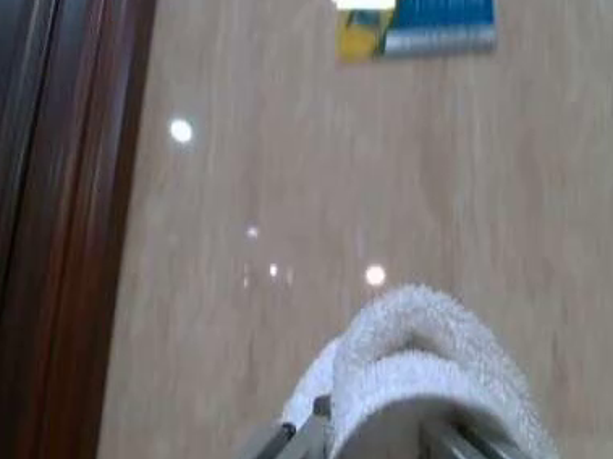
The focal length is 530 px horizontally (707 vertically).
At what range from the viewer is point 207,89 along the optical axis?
0.456m

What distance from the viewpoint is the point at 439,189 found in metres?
0.377

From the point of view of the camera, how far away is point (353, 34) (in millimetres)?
439

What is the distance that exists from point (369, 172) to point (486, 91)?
0.330 feet

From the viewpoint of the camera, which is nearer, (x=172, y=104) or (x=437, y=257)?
(x=437, y=257)

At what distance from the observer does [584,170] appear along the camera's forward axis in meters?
0.357

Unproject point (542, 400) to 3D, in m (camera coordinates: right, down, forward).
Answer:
(0.150, 0.081, 0.320)

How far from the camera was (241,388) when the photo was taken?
36.7 centimetres

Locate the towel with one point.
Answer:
(426, 353)

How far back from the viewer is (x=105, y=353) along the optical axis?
399 millimetres

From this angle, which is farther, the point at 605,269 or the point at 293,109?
the point at 293,109

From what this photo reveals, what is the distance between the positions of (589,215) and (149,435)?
32.6cm

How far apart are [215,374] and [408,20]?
0.854 ft

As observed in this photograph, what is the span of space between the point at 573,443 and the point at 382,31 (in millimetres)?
273

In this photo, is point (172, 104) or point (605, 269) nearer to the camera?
point (605, 269)

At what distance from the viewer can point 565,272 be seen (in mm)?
340

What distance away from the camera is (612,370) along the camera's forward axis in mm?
316

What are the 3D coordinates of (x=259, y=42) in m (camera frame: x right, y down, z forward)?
(-0.039, -0.122, 0.459)
